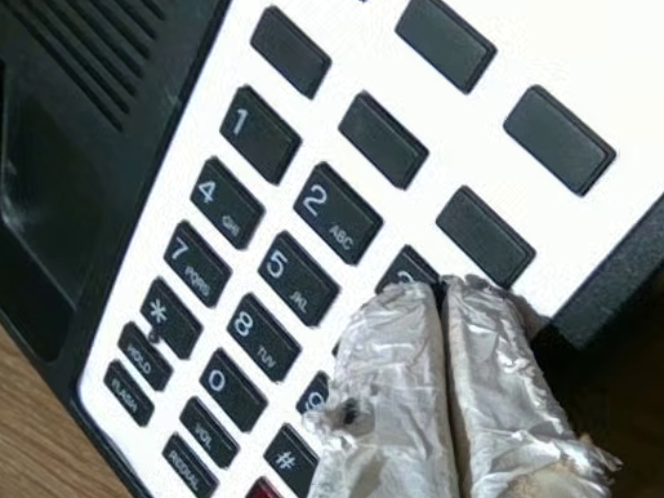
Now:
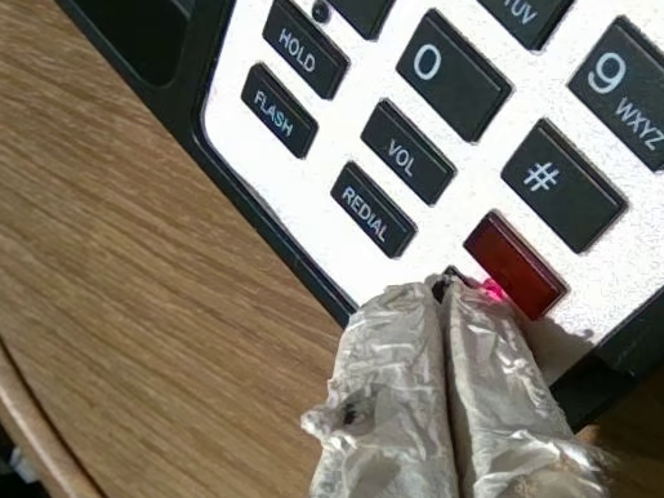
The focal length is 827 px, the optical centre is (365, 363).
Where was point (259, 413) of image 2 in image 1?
out of view
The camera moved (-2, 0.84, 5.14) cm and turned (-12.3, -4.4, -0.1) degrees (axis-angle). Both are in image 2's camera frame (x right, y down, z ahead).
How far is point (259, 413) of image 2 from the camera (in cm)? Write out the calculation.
In image 1: out of view, so can't triangulate
Depth ~ 20.7 cm
